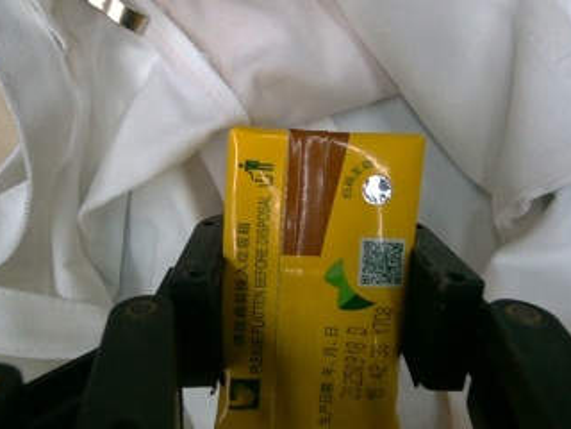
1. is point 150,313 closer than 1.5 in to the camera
no
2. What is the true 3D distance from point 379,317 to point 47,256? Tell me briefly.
Straight line: 5.2 in.
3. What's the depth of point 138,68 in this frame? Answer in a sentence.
It's about 6.4 in away.
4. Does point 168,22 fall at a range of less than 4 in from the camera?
no
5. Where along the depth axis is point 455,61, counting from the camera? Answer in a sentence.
It's about 6.2 in away.
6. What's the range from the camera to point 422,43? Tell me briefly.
Maybe 6.3 in.
